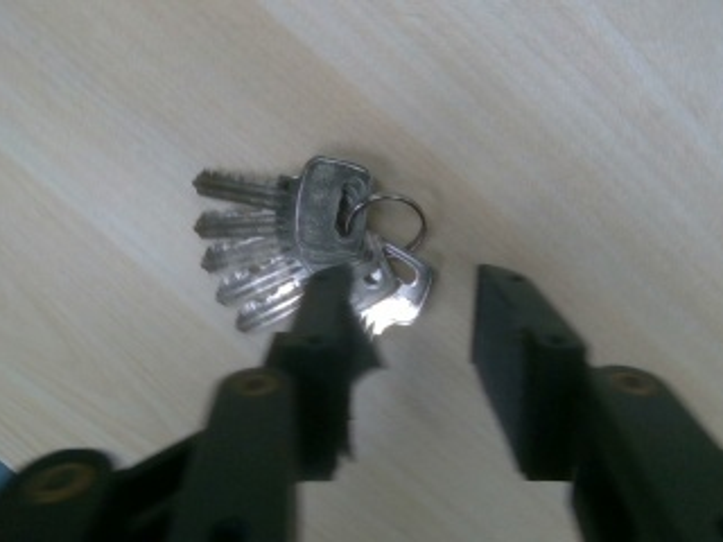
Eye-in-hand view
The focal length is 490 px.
Q1. need distance the keys @ (301, 240) to the spot at (358, 154)
Use centimeters.
A1. 2.9

Q2. Is the camera more than 7 centimetres away from the spot at (229, 120)? (Y/N)
A2. Y

Q3. The spot at (358, 154) or the spot at (118, 516): which one is farther away from the camera?
A3. spot at (358, 154)

Q4. What's the camera's distance to the spot at (220, 276), in centimeters?
A4. 14.9

Q5. Please give distance of the spot at (229, 120) from the spot at (337, 186). Use centimeters.
A5. 3.5

Q6. What distance is the keys @ (301, 240) from the camera at, in centimeters?
A6. 14.1

